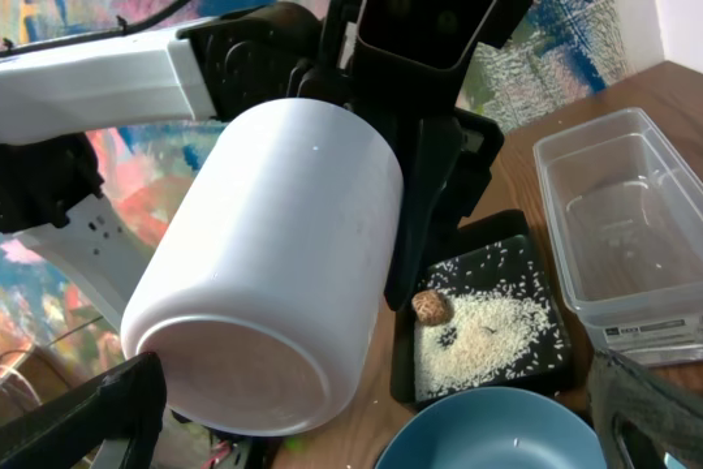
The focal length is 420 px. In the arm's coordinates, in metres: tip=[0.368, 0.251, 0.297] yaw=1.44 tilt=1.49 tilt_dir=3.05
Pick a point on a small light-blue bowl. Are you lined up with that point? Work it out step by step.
Small light-blue bowl: pixel (495, 427)
Spot straight below the gripper: (372, 387)
Error right in the picture ~ -0.033 m (as if seen from straight overhead; perspective puts the point's pixel right of the landing spot)
Error up in the picture ~ 0.176 m (as if seen from straight overhead; perspective puts the point's pixel below the landing spot)
Picture right, in the arm's axes = (cos(yaw), sin(yaw)) = (cos(1.44), sin(1.44)) = (0.130, 0.991)
Picture up, in the arm's axes = (-sin(yaw), cos(yaw)) = (-0.991, 0.130)
Move = error right * picture right + error up * picture up = -0.033 * (0.130, 0.991) + 0.176 * (-0.991, 0.130) = (-0.179, -0.010) m
New position = tip + move = (0.368, 0.251) + (-0.179, -0.010) = (0.189, 0.241) m
Distance to move = sqrt((-0.179)**2 + (-0.010)**2) = 0.179 m
Lined up (within 0.02 m)? 0.179 >= 0.02, so no
